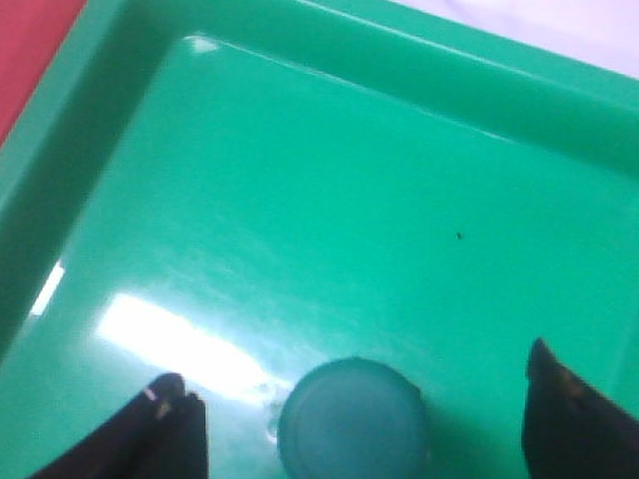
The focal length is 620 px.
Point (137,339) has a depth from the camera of 236 mm.
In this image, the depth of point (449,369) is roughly 226 mm.
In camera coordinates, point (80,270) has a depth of 245 mm.
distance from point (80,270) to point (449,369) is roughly 146 mm
